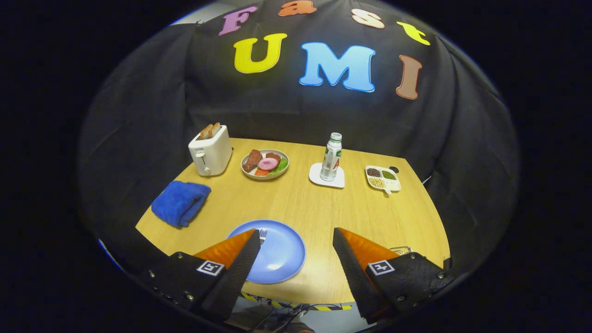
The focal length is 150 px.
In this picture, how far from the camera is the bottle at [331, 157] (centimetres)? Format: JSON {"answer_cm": 45.5}
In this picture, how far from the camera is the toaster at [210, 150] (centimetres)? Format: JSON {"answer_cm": 42.7}
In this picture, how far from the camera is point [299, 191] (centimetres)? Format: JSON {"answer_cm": 49.2}
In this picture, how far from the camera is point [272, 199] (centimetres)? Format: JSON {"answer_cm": 45.3}
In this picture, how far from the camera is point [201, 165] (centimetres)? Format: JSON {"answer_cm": 44.8}
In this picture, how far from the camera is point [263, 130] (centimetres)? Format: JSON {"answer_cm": 72.6}
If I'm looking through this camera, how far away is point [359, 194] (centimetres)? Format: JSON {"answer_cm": 49.3}
